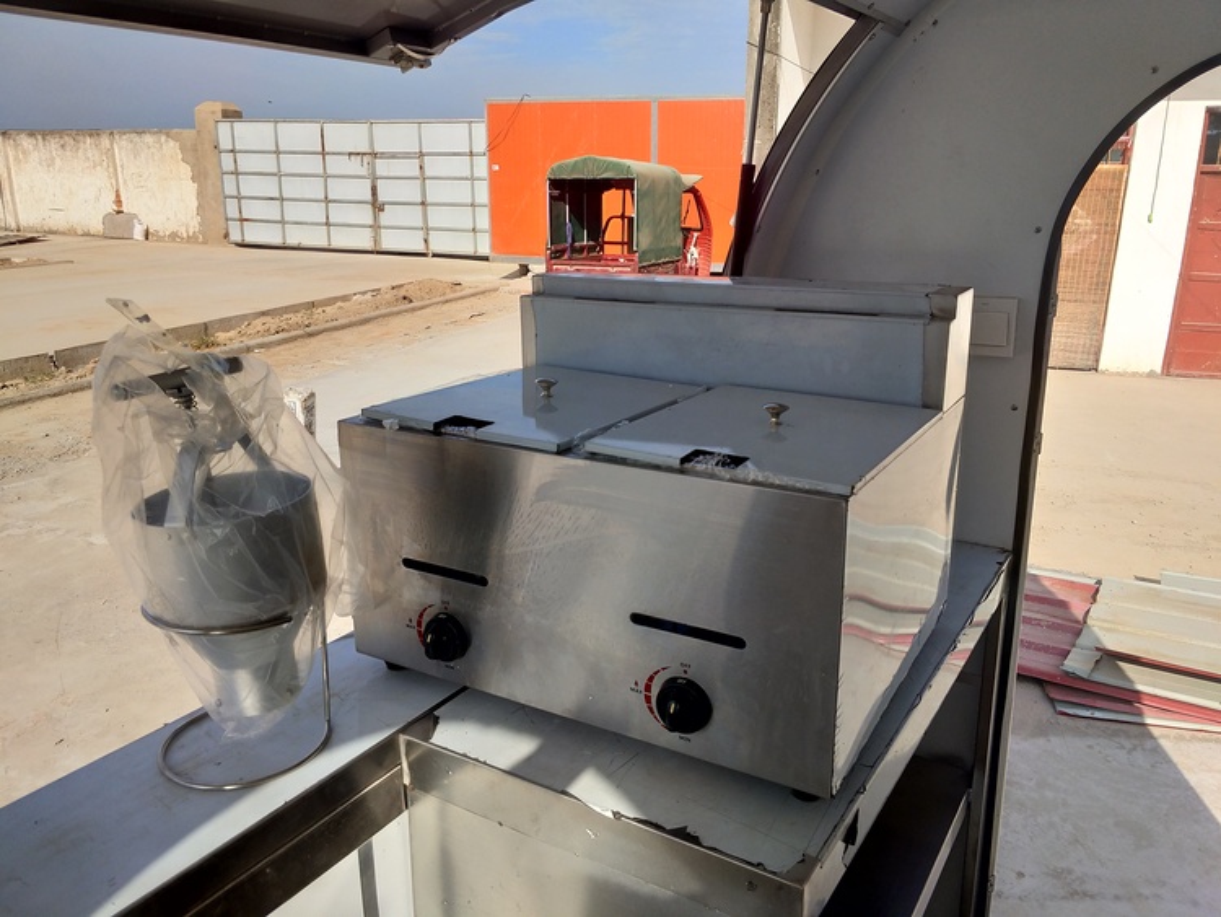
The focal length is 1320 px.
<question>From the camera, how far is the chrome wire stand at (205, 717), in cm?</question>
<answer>128.0</answer>
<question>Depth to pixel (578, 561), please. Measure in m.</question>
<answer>1.240</answer>
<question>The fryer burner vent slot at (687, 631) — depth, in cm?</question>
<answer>122.3</answer>
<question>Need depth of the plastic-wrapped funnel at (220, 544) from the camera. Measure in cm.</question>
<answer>119.6</answer>
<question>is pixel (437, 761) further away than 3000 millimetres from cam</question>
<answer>No.</answer>
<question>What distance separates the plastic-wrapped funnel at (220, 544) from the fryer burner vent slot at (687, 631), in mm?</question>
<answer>432</answer>
